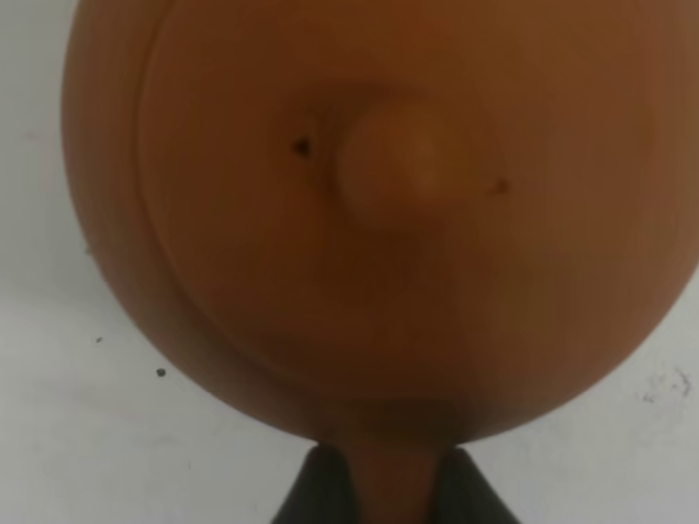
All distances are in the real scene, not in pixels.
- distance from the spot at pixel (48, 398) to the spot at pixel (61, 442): 1.4 cm.
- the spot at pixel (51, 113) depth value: 17.5 cm.
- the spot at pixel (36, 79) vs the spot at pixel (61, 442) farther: The spot at pixel (61, 442).
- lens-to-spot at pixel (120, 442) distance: 21.6 cm.
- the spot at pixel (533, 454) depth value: 21.0 cm.
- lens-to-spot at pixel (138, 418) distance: 21.2 cm.
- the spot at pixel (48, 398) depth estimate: 21.1 cm.
